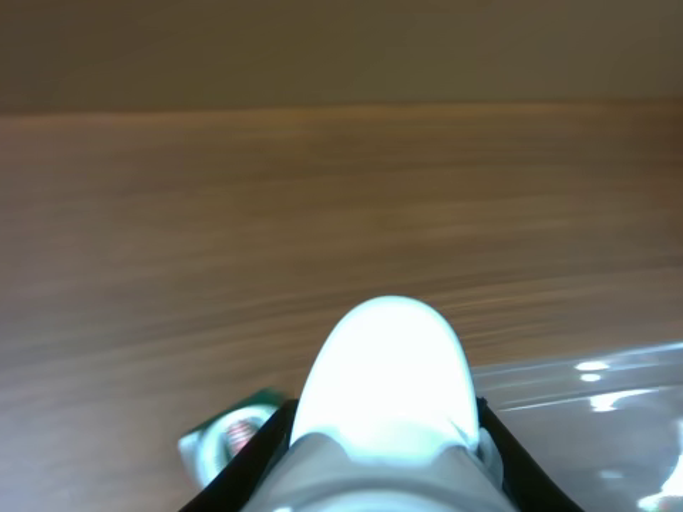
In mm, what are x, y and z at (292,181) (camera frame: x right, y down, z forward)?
(-45, -70, 438)

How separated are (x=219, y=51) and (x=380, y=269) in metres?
0.245

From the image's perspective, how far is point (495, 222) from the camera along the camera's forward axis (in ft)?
1.407

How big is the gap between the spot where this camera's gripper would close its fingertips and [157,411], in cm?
27.8

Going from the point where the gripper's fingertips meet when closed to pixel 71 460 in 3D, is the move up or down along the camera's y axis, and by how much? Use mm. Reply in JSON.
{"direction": "down", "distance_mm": 97}

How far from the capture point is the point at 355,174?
1.471 ft

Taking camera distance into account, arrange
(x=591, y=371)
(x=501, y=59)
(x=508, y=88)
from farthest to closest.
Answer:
1. (x=508, y=88)
2. (x=501, y=59)
3. (x=591, y=371)

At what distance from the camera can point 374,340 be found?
76mm

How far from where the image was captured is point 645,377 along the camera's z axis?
356mm

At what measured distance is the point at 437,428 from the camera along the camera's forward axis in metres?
0.062

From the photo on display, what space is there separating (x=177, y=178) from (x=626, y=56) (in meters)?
0.490

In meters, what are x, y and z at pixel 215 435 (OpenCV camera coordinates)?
(-0.078, 0.113, 0.297)

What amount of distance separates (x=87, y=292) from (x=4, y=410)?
0.092 m

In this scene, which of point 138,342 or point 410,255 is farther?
point 410,255

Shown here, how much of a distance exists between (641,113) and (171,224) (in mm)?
545

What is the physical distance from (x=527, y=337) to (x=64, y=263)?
1.229ft

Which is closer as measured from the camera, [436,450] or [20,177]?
[436,450]

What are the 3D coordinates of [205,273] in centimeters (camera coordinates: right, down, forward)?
(-10.8, 1.4, 38.4)

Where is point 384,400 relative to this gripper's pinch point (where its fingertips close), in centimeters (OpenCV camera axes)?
(-0.2, -1.3, -2.9)

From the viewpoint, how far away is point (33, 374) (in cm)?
33.7

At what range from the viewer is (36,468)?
30.7cm

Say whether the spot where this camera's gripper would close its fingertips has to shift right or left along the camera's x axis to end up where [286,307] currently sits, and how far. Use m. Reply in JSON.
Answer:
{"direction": "left", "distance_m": 0.051}

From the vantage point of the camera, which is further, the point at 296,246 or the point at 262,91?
the point at 262,91

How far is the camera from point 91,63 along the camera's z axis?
42.4 centimetres

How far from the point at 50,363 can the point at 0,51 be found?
0.261 meters

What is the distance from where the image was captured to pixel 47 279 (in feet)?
1.229

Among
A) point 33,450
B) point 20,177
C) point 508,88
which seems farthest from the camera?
point 508,88
